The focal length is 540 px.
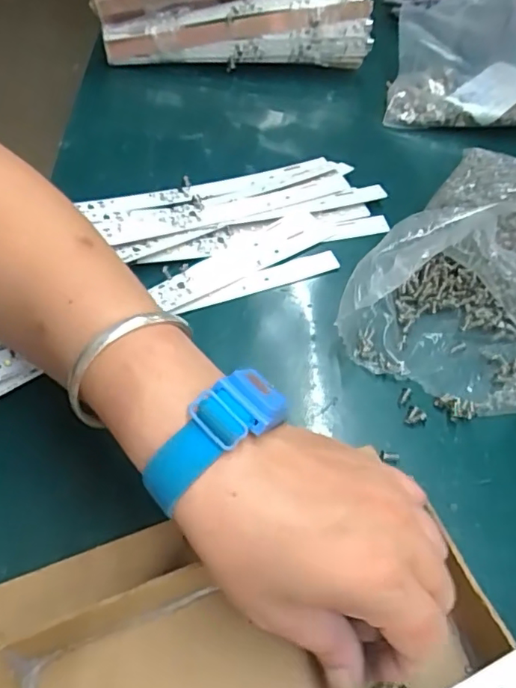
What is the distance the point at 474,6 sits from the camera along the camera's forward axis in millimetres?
562

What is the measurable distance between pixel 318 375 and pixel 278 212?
15.7 centimetres

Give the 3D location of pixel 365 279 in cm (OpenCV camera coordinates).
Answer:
(7.0, -4.3, 34.8)

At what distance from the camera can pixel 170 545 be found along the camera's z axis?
282 mm

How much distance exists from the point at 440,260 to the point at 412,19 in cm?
36.6

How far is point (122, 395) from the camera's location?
0.221 metres

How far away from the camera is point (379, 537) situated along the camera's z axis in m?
0.194

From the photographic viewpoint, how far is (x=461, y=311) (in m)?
0.388

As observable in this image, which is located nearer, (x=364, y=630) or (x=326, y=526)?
(x=326, y=526)

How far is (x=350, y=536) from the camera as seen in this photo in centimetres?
19.3

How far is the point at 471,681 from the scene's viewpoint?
223 mm

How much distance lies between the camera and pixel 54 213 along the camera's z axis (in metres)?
0.266

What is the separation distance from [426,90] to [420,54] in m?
0.053

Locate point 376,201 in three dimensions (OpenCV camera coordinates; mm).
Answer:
(104, -125, 460)

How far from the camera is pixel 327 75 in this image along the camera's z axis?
62.8 cm

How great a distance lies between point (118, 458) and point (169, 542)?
0.185 ft

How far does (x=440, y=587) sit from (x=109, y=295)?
0.186 meters

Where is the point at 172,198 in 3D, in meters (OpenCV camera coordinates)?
(-0.072, -0.123, 0.447)

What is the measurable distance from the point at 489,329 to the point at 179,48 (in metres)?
0.456

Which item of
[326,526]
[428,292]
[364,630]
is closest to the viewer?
[326,526]

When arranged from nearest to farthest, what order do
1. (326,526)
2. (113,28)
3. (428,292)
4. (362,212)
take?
(326,526)
(428,292)
(362,212)
(113,28)

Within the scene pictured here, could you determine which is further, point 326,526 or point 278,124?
point 278,124

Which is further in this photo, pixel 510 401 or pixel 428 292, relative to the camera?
pixel 428 292
